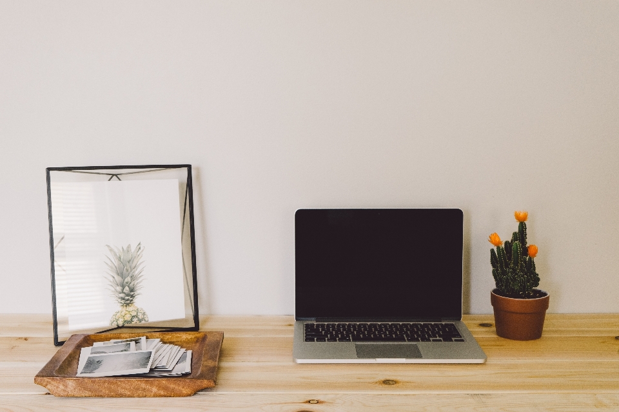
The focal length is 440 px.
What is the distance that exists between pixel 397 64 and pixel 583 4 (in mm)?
486

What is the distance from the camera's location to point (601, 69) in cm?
113

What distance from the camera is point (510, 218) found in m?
1.18

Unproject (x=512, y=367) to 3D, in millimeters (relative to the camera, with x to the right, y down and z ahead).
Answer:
(422, 336, 923)

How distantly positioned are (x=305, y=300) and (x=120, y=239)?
496 mm

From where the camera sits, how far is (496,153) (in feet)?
3.79

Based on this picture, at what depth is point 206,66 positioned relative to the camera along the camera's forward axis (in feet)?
3.71

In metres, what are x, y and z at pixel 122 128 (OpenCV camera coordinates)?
(-0.49, -0.20, 1.16)

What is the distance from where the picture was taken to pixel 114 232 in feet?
3.68

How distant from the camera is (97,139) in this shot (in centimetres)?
116

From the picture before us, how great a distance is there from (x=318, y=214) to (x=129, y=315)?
0.54m

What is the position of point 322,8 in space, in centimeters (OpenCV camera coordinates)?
(3, -49, 111)

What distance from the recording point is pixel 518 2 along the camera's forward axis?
1107 mm

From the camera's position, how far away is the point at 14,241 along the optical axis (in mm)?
1204

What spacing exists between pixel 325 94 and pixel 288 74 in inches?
4.2

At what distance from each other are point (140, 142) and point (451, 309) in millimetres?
907

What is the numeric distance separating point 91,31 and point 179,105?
286 mm

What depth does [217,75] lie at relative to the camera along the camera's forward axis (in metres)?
1.13
